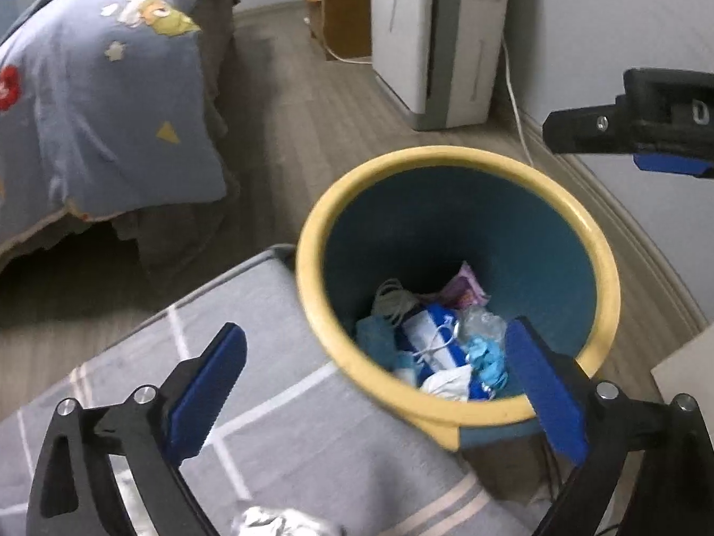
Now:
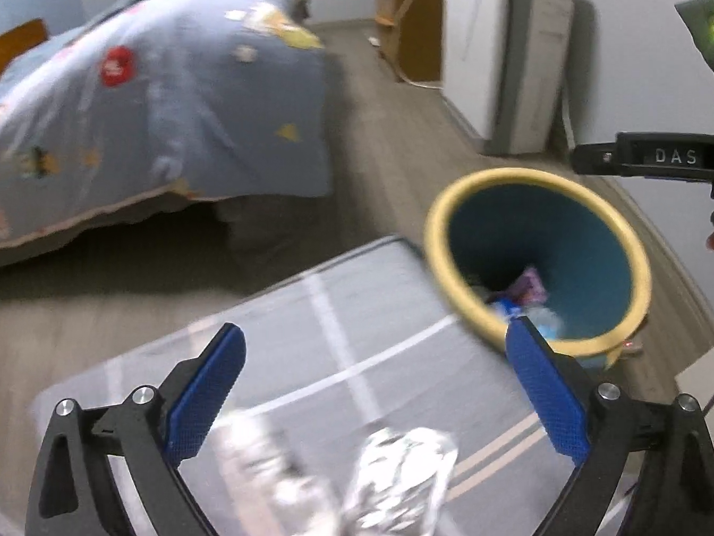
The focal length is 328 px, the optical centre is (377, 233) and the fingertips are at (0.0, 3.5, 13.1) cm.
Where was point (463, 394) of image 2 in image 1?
[353, 466]
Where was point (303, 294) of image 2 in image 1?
[168, 334]
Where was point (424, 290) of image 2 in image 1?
[298, 327]
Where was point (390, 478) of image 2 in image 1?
out of view
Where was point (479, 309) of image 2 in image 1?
[357, 354]
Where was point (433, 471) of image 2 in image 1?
out of view
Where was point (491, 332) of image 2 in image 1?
[374, 392]
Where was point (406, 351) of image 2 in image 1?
[278, 410]
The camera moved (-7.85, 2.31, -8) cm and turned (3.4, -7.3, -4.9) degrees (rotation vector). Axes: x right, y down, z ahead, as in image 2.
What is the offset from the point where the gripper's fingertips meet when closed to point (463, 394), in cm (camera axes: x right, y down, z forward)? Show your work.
Match in image 1: (353, 466)
Lens distortion: too large to triangulate
Depth by eye ≈ 23.7 cm
Right of the camera ≈ 7.0 cm
Down from the camera ≈ 13.1 cm
From the fingertips = (right, down, depth) − fingertips = (7.0, 13.1, 23.7) − (0.0, 3.5, 13.1) = (7.0, 9.6, 10.6) cm
Between the fingers? no
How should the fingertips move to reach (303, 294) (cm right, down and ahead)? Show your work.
Match in image 1: (168, 334)
Lens distortion: too large to triangulate
Depth by eye ≈ 31.3 cm
Right of the camera ≈ -7.3 cm
Down from the camera ≈ 6.1 cm
From the fingertips = (right, down, depth) − fingertips = (-7.3, 6.1, 31.3) − (0.0, 3.5, 13.1) = (-7.3, 2.6, 18.2) cm
Between the fingers? no
